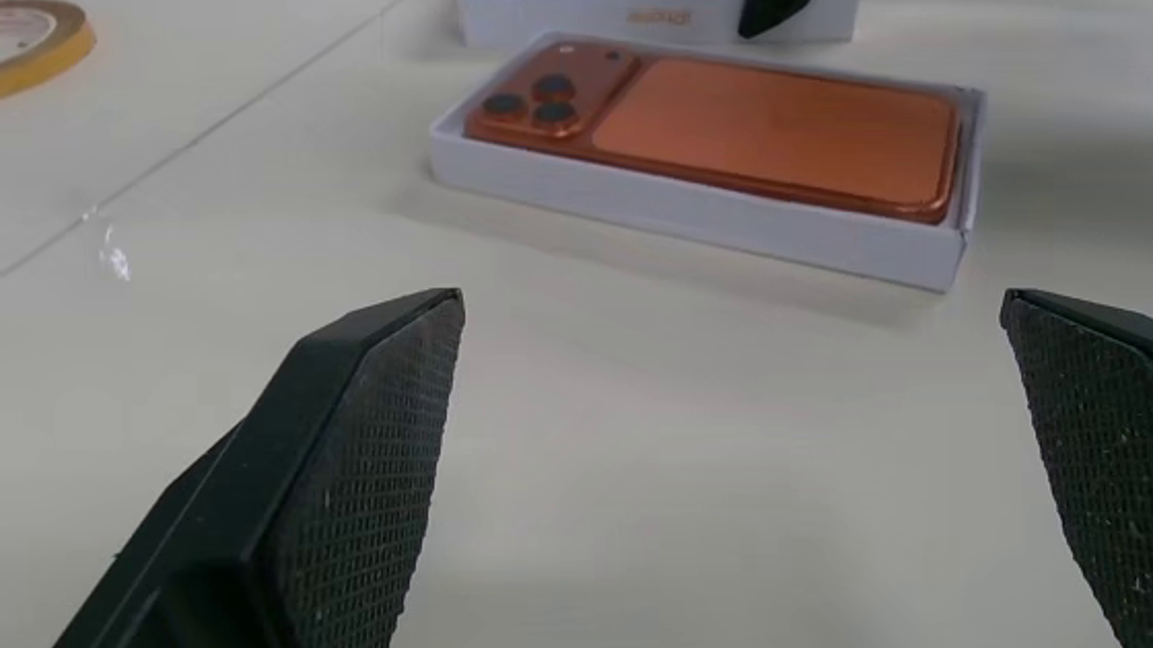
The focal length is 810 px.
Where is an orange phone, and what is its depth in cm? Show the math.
Position in the image: (729, 126)
Endpoints: (497, 87), (954, 161)
Size in pixels = sqrt((954 - 497)^2 + (161 - 87)^2) = 463 px
Real size ≈ 15.4 cm
Distance from the camera = focal length * real size / size in pixels = 810 * 15.4 / 463 = 26.9 cm
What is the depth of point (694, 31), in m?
0.362
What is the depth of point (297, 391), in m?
0.069
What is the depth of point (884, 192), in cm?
23.1
